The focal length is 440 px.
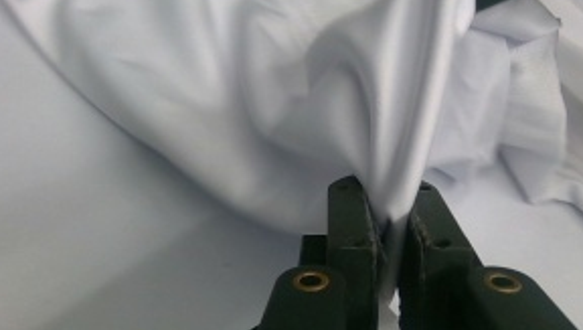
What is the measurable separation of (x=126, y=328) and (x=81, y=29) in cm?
13.2

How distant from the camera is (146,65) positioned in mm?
204

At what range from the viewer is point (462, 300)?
0.067 m

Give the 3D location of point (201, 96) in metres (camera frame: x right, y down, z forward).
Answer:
(-0.039, -0.030, 0.203)

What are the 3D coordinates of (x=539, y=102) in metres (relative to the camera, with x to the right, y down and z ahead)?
(0.113, -0.029, 0.191)

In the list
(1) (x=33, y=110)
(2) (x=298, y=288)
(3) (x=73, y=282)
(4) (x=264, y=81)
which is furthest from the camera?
(4) (x=264, y=81)

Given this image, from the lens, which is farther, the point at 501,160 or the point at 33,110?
the point at 501,160

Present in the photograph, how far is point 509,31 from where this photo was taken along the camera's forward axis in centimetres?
17.7

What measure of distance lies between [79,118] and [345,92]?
11.9 cm

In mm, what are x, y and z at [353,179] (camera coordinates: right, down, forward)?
(16, 4, 109)

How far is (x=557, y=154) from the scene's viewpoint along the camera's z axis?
0.207 metres

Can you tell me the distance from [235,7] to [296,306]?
205 millimetres

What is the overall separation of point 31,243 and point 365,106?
0.121 m

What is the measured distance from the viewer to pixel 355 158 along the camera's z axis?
0.346ft

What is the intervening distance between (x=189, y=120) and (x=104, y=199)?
48 mm

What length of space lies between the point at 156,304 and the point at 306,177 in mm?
74

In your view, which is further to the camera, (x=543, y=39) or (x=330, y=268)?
(x=543, y=39)

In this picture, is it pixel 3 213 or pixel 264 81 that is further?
pixel 264 81

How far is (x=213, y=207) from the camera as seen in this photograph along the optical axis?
17.6 centimetres

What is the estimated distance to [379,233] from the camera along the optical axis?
9.3 centimetres

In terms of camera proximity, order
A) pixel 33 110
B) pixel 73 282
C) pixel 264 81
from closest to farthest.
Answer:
pixel 73 282 < pixel 33 110 < pixel 264 81

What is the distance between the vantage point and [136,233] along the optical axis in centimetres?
16.3

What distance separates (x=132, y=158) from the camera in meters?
0.179
